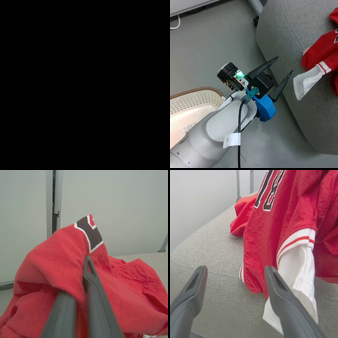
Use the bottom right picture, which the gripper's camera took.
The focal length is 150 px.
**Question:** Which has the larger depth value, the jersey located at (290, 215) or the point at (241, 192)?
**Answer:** the point at (241, 192)

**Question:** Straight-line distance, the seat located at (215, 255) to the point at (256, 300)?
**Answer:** around 5.4 inches

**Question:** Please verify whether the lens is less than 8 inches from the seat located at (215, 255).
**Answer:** no

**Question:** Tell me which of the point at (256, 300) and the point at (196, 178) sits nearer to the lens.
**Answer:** the point at (256, 300)

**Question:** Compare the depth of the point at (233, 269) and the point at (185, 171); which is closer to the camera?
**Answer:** the point at (233, 269)

